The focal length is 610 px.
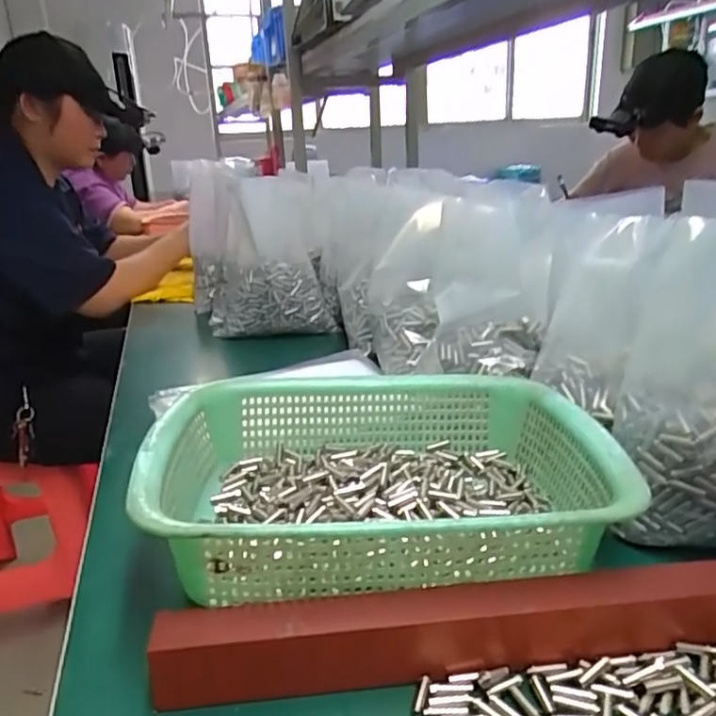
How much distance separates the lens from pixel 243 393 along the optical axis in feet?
1.661

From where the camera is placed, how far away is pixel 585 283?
50.8cm

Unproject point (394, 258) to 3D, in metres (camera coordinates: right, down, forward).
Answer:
(0.044, -0.120, 0.737)

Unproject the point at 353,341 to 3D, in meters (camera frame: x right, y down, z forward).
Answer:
(-0.006, -0.022, 0.815)

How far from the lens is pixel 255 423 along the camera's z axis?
20.12 inches

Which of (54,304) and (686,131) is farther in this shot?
(686,131)

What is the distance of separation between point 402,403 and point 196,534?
25.2 centimetres

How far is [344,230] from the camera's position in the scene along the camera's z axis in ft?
2.951

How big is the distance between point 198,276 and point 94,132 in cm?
35.9

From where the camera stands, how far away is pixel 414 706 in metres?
0.295

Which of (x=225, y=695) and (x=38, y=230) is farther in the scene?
(x=38, y=230)

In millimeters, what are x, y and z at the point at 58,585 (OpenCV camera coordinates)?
(-681, 518, 1387)

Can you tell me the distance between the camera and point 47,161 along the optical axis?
1.173 metres

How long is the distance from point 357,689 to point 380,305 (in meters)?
0.481

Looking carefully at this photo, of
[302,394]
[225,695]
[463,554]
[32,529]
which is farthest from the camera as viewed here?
[32,529]

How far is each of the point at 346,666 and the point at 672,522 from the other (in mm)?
229

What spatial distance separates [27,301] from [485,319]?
39.25 inches

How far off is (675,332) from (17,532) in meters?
1.700

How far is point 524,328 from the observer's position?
22.14 inches

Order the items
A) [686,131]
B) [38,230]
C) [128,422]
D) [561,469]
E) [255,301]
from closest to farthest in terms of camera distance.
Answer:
[561,469] < [128,422] < [255,301] < [38,230] < [686,131]

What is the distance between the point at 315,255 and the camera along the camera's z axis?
100.0cm

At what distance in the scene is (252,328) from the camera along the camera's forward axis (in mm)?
902

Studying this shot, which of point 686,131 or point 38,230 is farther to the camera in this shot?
point 686,131
